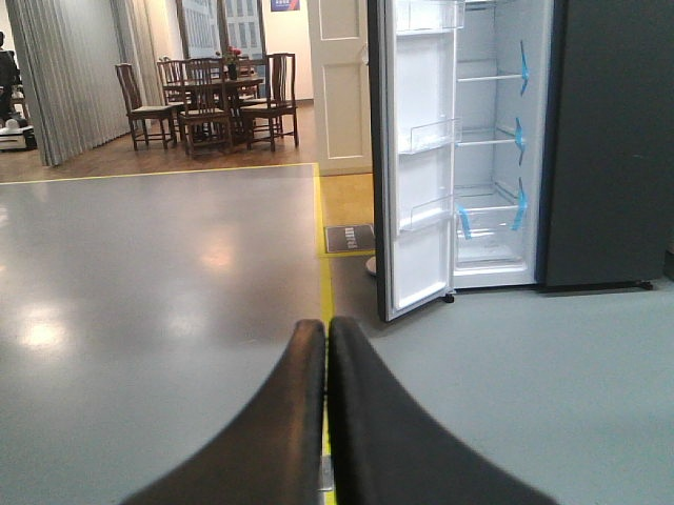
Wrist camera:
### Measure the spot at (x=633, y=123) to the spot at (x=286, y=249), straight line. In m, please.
Roughly 1.67 m

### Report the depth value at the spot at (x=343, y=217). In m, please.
Roughly 3.27 m

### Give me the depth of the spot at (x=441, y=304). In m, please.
Roughly 2.09 m

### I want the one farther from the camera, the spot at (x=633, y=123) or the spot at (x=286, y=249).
The spot at (x=286, y=249)

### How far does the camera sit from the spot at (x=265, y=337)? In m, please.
Roughly 1.95 m

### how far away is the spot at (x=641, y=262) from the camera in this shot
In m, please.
Roughly 2.06 m

